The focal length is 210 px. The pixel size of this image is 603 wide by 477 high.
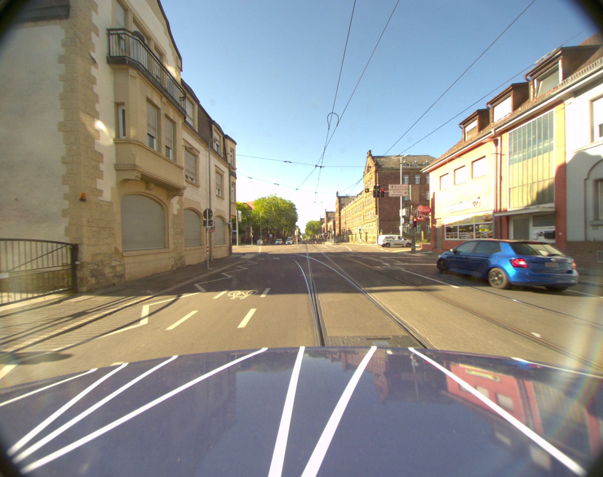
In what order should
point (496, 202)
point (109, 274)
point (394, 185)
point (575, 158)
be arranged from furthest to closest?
point (394, 185) → point (496, 202) → point (575, 158) → point (109, 274)

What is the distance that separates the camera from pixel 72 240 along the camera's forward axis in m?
6.35

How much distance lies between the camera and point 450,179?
16.5 m

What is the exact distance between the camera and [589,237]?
857cm

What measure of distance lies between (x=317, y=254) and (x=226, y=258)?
8056 millimetres

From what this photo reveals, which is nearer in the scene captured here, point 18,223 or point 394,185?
point 18,223

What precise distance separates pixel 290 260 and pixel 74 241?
11.0 m

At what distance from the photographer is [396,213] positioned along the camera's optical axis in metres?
49.3

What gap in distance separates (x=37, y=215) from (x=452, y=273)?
13719 mm

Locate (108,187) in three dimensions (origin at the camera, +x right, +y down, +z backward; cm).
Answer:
(-666, -183, -728)

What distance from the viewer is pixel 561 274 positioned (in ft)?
17.3

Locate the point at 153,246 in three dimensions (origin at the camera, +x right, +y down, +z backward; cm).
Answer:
(-680, 26, -965)

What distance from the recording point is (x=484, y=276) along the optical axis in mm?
6384

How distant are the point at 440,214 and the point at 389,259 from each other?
759cm

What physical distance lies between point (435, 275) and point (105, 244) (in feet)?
39.4

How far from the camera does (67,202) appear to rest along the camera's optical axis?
6320 mm

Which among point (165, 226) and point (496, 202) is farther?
point (496, 202)

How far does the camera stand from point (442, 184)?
17706 mm

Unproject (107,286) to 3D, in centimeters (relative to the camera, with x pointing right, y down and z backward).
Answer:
(-660, 153, -715)

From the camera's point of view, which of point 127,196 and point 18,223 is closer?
point 18,223

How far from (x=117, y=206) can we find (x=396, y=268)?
11886 millimetres

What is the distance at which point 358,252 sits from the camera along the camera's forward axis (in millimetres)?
21178

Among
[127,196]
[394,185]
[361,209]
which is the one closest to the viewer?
[127,196]
